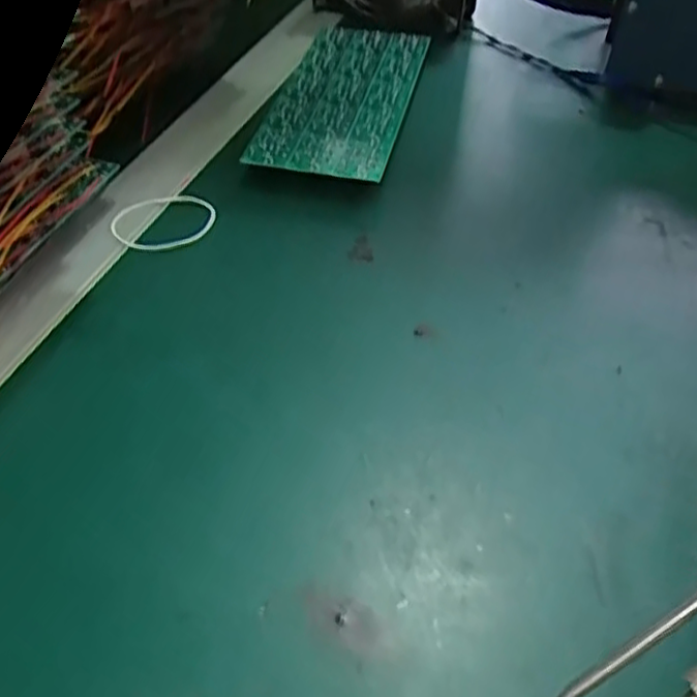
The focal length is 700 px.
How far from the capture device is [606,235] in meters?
0.355

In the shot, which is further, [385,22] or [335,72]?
[385,22]

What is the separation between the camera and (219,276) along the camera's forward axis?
339mm

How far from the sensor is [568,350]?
1.006 ft

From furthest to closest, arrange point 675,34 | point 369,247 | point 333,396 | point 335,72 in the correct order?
point 335,72 > point 675,34 > point 369,247 > point 333,396

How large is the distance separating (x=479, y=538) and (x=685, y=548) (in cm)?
7.0

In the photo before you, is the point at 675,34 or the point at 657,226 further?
the point at 675,34

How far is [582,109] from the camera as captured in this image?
0.428m

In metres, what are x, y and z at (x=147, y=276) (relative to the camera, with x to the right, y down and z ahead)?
(-0.096, -0.034, 0.336)

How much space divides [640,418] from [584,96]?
245mm

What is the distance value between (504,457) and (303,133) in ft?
0.719

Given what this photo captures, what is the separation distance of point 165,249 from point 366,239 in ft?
0.326

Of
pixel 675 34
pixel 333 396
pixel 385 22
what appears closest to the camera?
pixel 333 396

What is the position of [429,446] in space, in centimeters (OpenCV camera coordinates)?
(3.2, 3.8, 27.3)

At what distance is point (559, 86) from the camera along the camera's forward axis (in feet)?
1.464

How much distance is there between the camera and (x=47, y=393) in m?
0.286

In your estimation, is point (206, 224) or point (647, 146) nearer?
point (206, 224)

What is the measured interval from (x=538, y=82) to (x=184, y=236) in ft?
0.839

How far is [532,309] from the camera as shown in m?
0.325

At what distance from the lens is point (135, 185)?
42.5cm

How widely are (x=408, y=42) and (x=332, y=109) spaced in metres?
0.091

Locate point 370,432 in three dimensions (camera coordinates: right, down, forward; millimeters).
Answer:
(9, 33, 278)

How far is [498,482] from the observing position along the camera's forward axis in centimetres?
26.2
